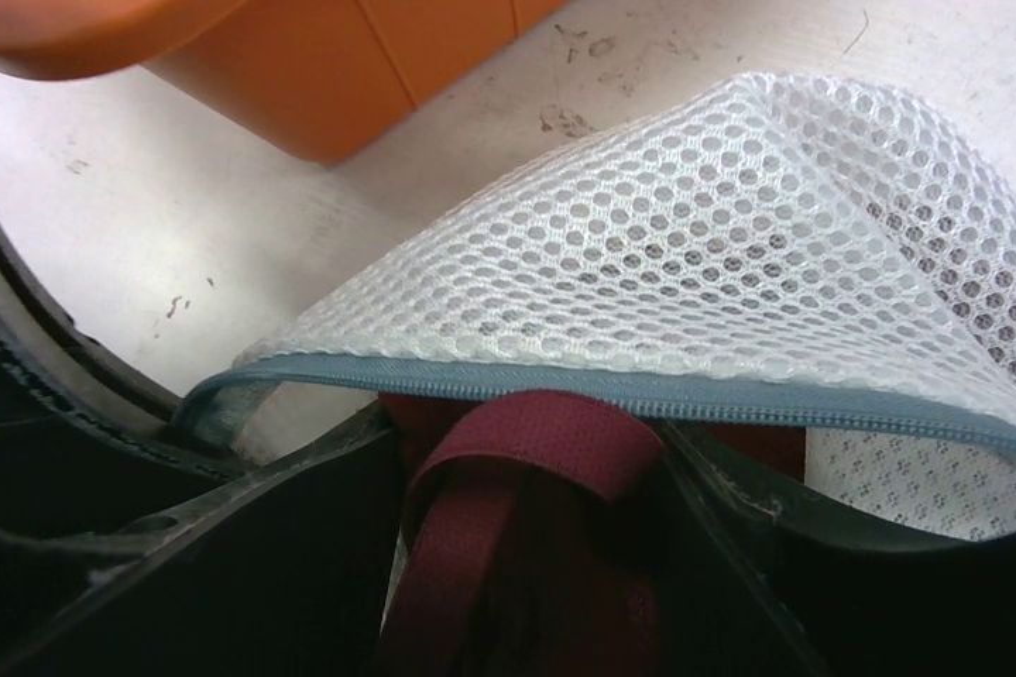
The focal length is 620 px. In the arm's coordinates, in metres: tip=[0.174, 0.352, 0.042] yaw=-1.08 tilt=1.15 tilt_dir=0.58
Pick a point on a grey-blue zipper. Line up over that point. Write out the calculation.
Grey-blue zipper: at (692, 398)
Spot straight below the gripper: (519, 412)
Gap right in the image: about 0.037 m
Gap up in the image: about -0.007 m, ignoring height (the point only appears above the landing spot because of the viewpoint)
Image right, in the arm's axes = (cos(yaw), sin(yaw)) = (cos(-1.08), sin(-1.08)) = (0.471, -0.882)
Image up, in the arm's axes = (-sin(yaw), cos(yaw)) = (0.882, 0.471)
Move = gap right * image right + gap up * image up = 0.037 * (0.471, -0.882) + (-0.007) * (0.882, 0.471) = (0.011, -0.036) m
Target = tip + move = (0.174, 0.352) + (0.011, -0.036) = (0.185, 0.316) m
Length of the move = sqrt(0.011^2 + (-0.036)^2) = 0.038 m
Lined up already (within 0.02 m)? 0.038 >= 0.02, so no
